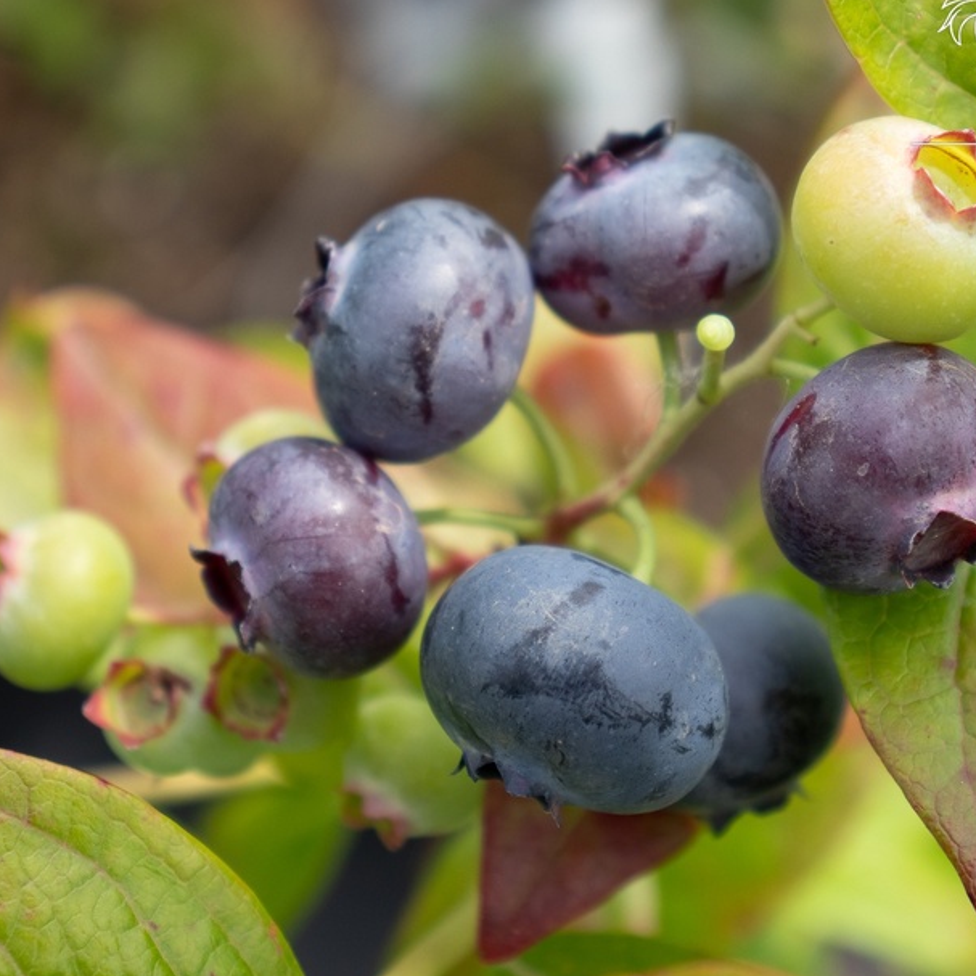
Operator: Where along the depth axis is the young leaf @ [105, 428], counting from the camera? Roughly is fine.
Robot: The distance between the lens and the young leaf @ [105, 428] is 154 mm.
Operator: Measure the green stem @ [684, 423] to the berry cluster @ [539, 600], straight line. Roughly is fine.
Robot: Measured point to point, the green stem @ [684, 423] and the berry cluster @ [539, 600] are 17 mm apart.
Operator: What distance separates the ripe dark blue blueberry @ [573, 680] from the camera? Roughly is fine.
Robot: The ripe dark blue blueberry @ [573, 680] appears at a camera distance of 101 mm.
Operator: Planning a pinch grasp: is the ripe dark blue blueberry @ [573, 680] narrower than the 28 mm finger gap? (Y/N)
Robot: Y.
